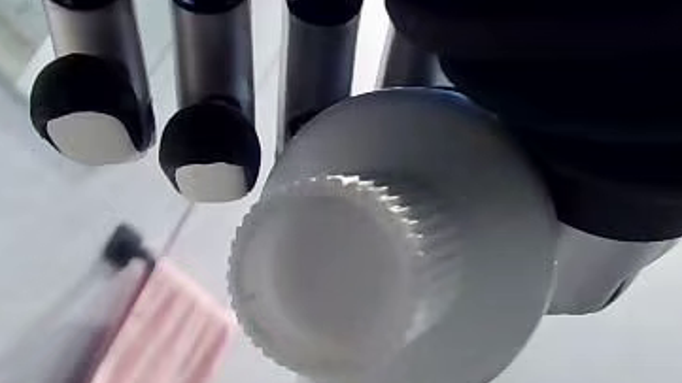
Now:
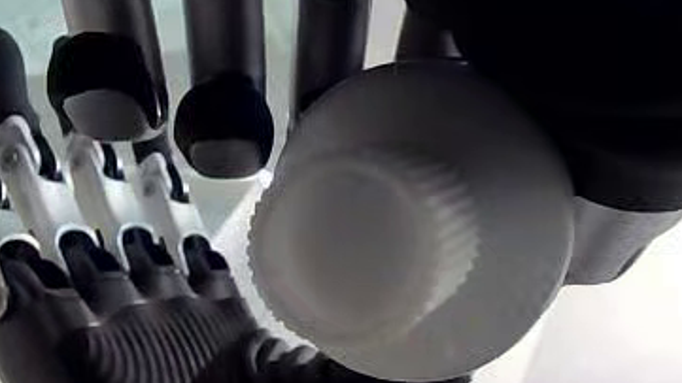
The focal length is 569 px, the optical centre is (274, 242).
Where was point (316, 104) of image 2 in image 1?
on the gripper
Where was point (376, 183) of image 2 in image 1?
moved
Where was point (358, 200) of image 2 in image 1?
moved
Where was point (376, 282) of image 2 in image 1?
moved
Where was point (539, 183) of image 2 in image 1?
on the gripper
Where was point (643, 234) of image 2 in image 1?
on the gripper
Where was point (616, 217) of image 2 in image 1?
on the gripper
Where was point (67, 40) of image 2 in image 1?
on the gripper
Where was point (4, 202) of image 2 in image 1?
out of view
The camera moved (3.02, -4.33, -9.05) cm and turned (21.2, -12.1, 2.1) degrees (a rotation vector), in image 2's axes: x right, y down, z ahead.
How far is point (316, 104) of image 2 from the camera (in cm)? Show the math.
In image 1: it moves with the camera, so can't triangulate
Depth: about 9.3 cm
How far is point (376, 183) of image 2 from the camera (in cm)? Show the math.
In image 1: it moved, so can't triangulate
Depth: about 7.9 cm
